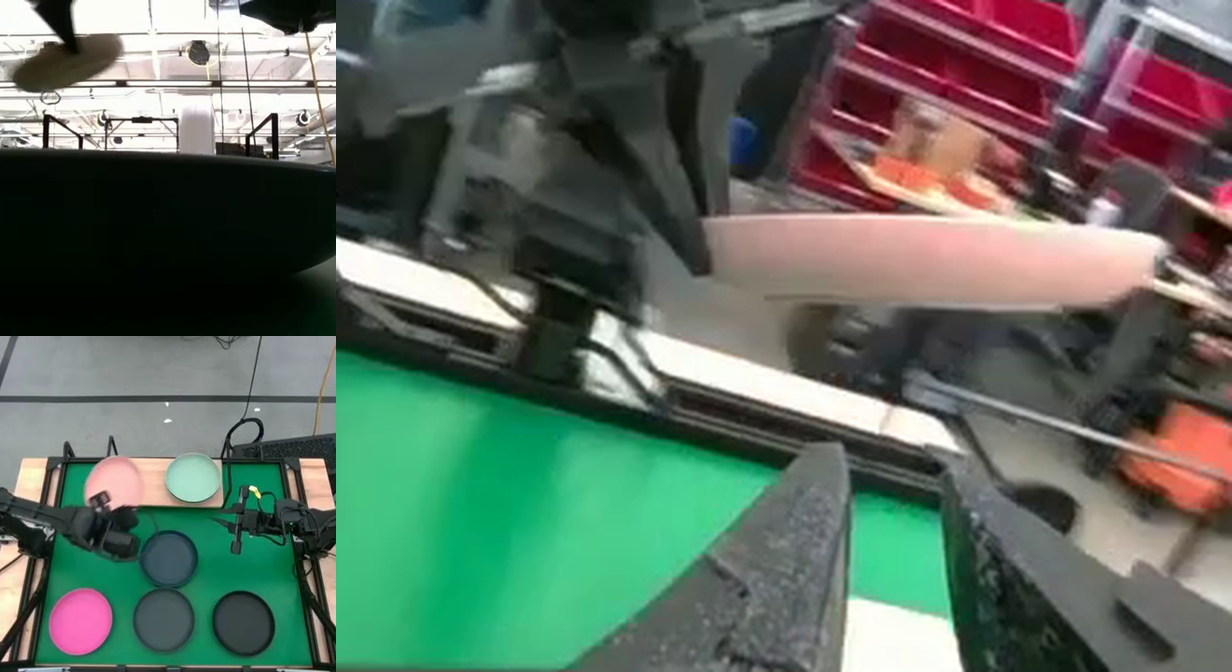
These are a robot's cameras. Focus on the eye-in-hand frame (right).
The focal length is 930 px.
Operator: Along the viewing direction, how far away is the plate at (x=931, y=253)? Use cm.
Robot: roughly 29cm
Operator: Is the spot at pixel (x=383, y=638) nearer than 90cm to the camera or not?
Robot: yep
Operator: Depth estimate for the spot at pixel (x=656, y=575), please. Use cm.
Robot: roughly 52cm
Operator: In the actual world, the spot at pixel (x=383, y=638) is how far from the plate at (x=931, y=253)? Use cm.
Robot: roughly 30cm
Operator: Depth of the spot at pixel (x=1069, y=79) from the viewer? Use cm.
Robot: roughly 400cm
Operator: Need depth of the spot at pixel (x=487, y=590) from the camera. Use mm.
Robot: roughly 463mm
